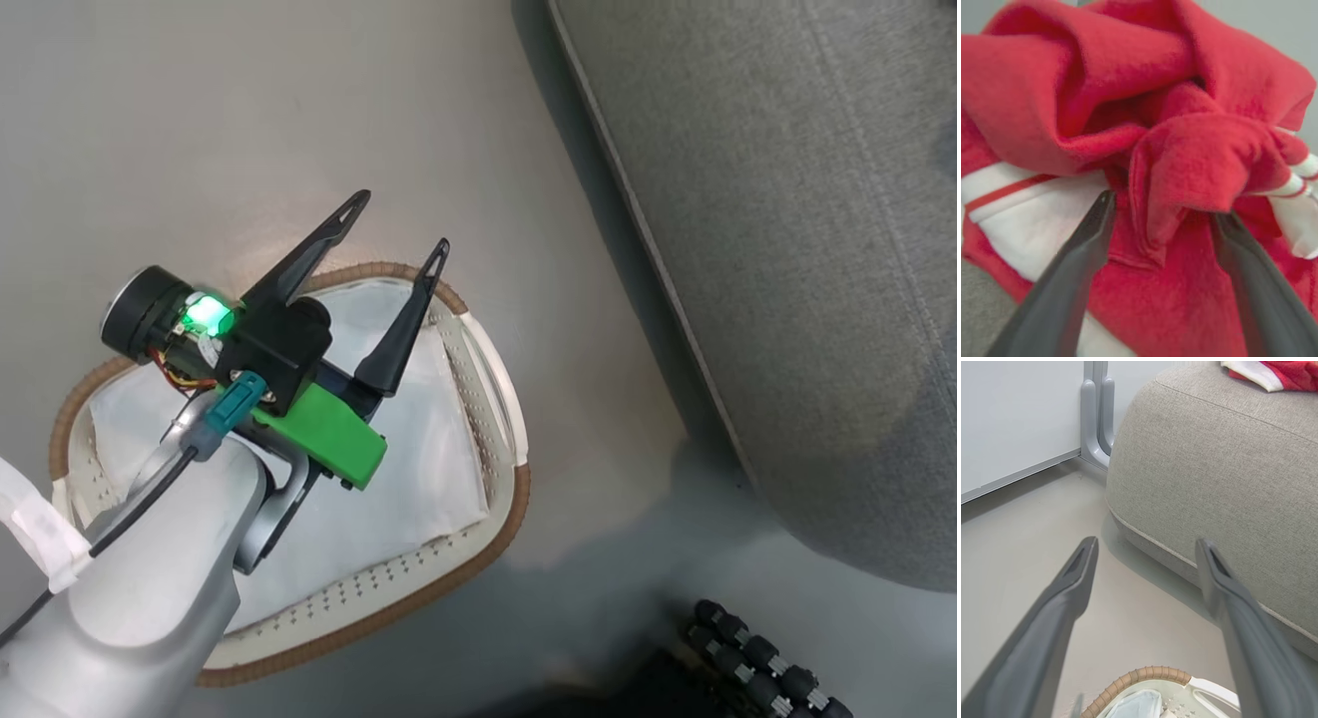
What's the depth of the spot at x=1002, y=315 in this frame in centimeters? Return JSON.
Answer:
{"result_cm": 11.3}
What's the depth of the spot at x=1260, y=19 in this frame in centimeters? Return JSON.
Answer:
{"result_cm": 44.9}
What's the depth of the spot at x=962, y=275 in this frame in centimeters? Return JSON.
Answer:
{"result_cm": 12.0}
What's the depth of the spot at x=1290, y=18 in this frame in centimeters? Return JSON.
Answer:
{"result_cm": 45.5}
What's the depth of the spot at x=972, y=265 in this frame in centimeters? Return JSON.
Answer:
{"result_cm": 12.3}
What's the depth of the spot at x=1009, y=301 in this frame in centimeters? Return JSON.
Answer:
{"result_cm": 11.6}
